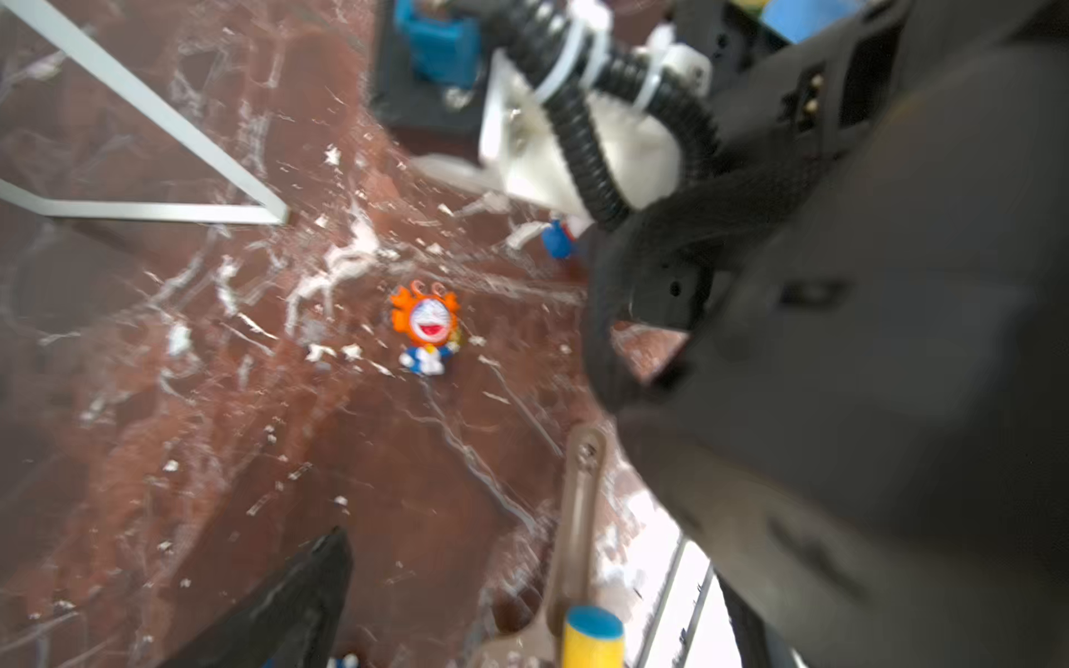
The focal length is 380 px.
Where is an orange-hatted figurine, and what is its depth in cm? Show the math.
Pixel: (425, 314)
Edge pixels: (396, 330), (457, 324)
Apparent span = sqrt((457 - 396)**2 + (330 - 324)**2) = 61 px
True span ~ 3.5 cm
Depth = focal length * true span / apparent span = 380 * 3.5 / 61 = 21.8 cm
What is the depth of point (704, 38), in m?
0.12
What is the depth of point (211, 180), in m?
0.28
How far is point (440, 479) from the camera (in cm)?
21.8
